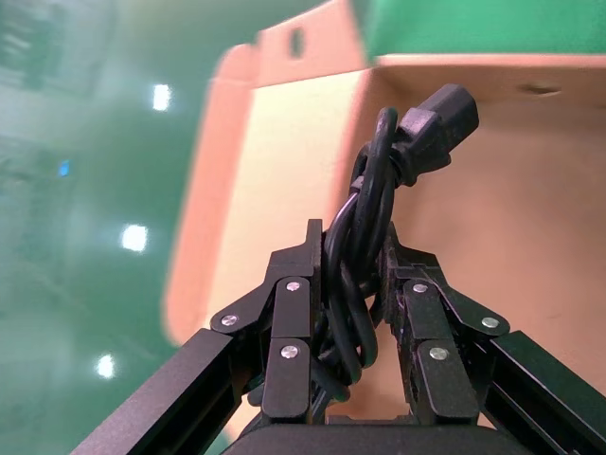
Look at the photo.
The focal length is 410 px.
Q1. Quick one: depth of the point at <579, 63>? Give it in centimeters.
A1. 18.9 centimeters

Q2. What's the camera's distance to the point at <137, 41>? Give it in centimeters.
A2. 47.6 centimeters

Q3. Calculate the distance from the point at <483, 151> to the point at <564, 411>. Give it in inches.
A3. 7.7 inches

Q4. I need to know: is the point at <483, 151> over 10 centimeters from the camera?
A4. Yes

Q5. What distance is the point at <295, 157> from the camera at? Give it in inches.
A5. 12.5 inches

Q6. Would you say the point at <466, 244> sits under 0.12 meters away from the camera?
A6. No

